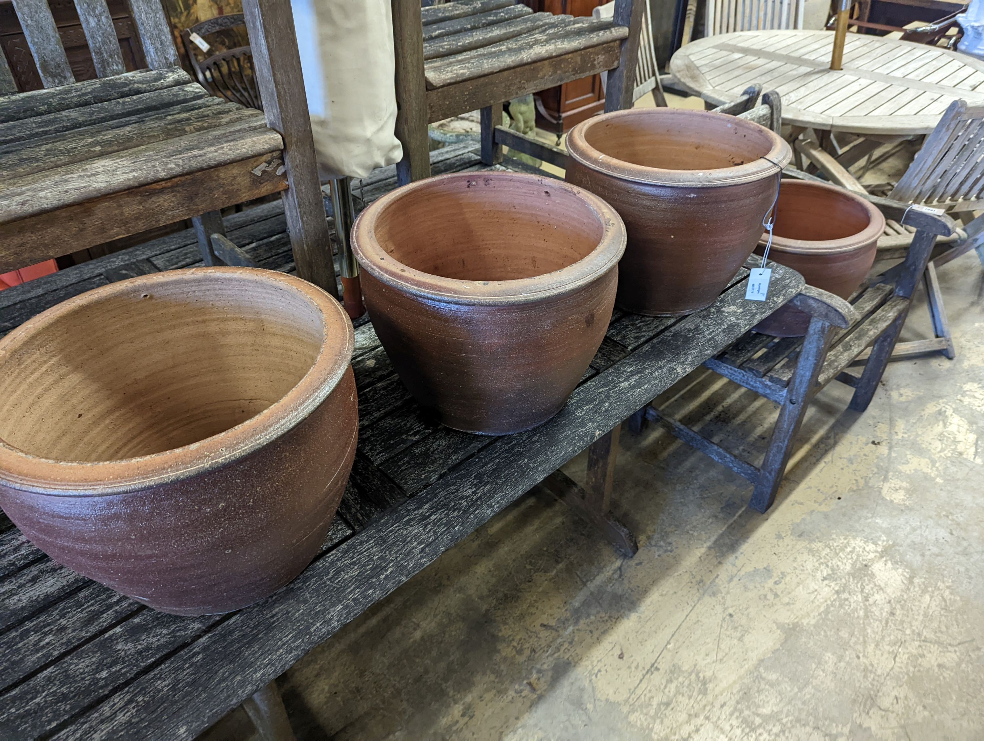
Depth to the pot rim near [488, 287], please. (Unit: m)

About 1.30 m from the camera.

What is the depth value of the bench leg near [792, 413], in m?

The depth is 2.04 m.

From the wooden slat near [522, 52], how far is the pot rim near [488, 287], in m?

About 0.81 m.

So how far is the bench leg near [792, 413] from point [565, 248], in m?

Roughly 0.78 m in a straight line.

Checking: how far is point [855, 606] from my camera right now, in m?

Estimated at 1.98 m.

